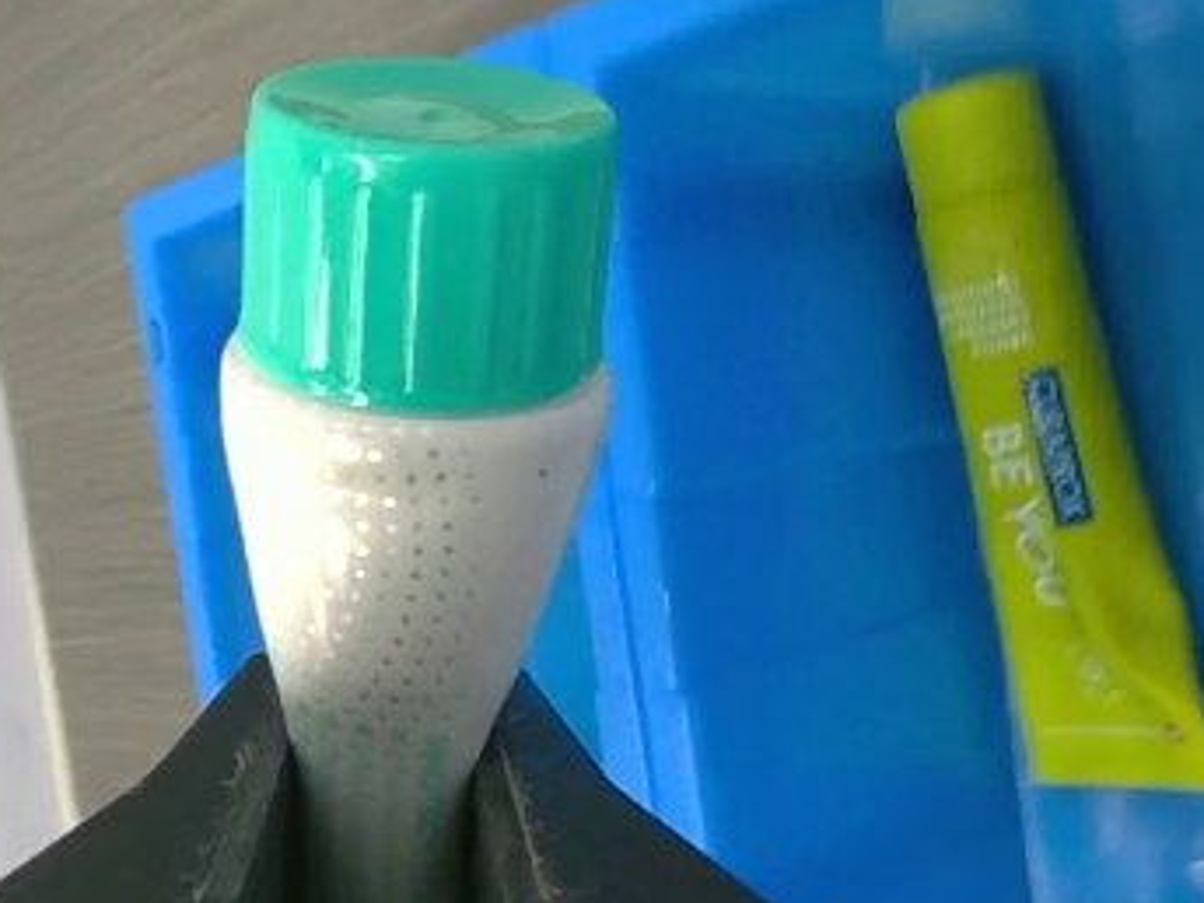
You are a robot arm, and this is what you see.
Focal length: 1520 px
Query: is the cap at (421, 162) thinner than 3.8 centimeters across
Answer yes or no.
Result: Yes
Query: The toothpaste tube at (1090, 614) is how far from the camera? In cm, please.
Result: Approximately 30.4 centimeters
Query: At what distance from the camera does the cap at (421, 162) appear? In cm, please.
Result: Approximately 9.6 centimeters
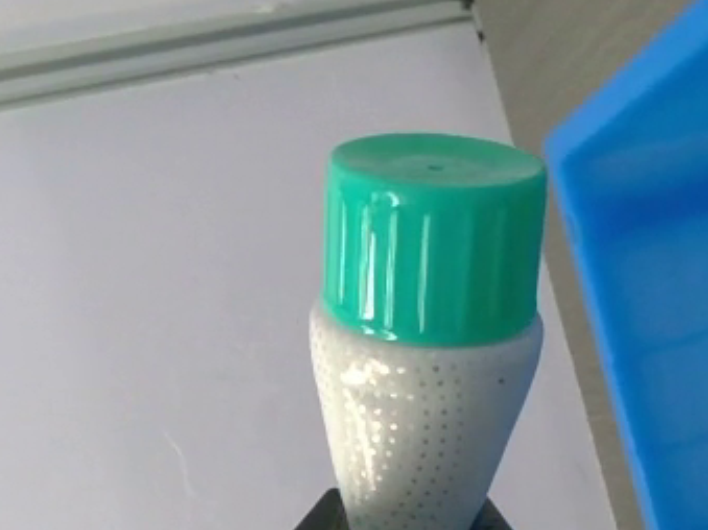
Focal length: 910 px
Query: The cap at (435, 195) is how far from the camera? In cm, please.
Result: Approximately 9.7 centimeters
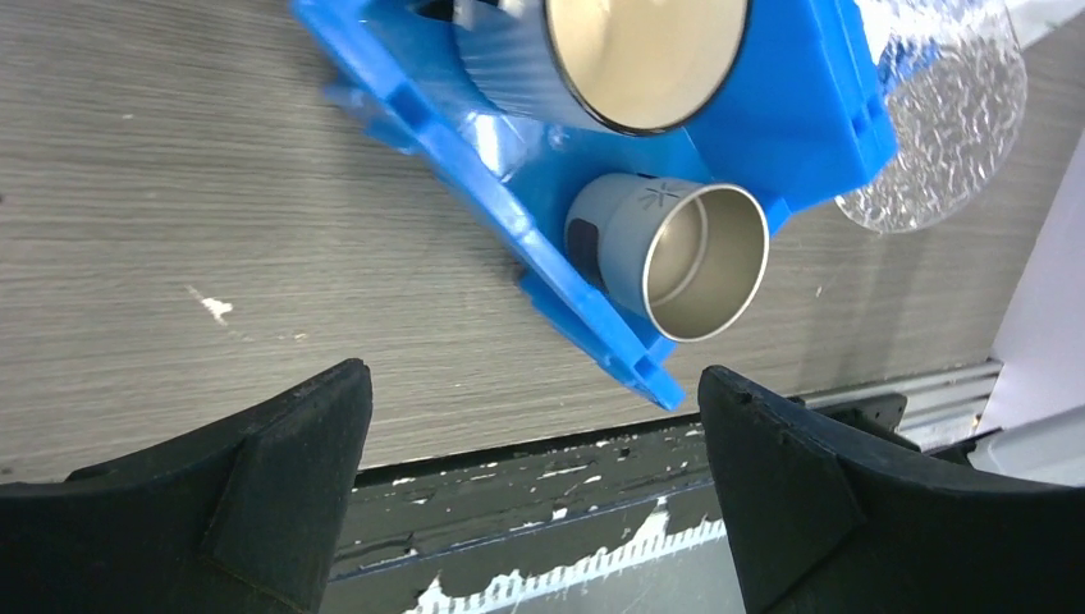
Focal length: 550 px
Query: The white cup at (691, 223) is how far from the camera? In cm, please.
Result: Approximately 28.4 centimeters
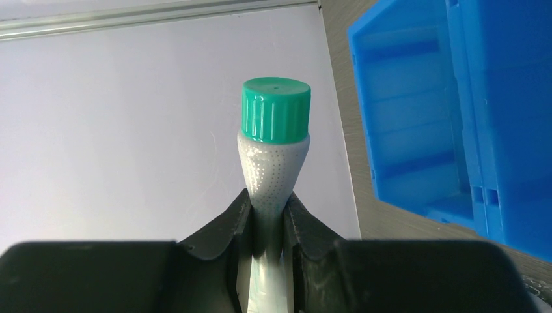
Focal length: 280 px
Query: The cap at (275, 96) is how far from the camera? In cm, please.
Result: Approximately 9.7 centimeters
